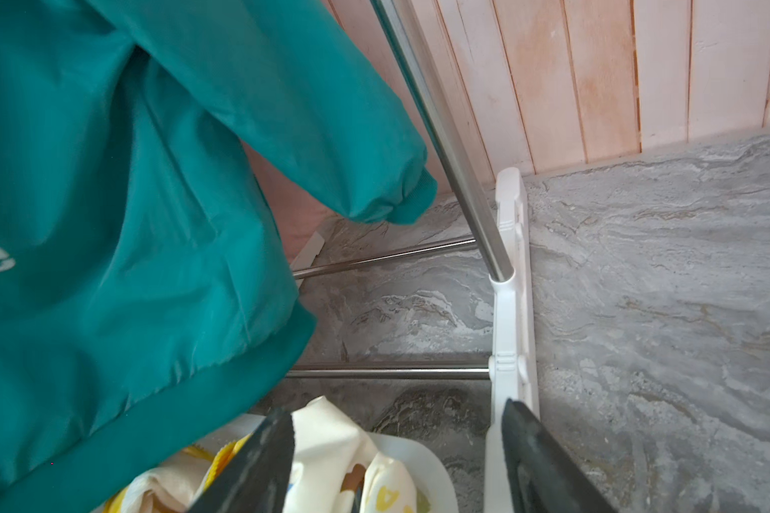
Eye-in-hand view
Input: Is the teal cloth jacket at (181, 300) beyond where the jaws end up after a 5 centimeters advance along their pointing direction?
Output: Yes.
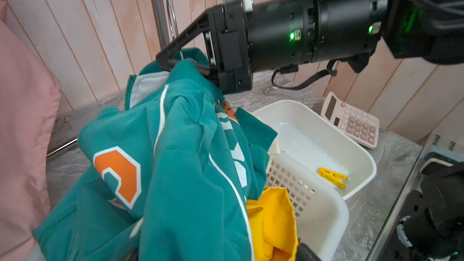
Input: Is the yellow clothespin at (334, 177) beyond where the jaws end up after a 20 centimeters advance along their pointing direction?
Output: Yes.
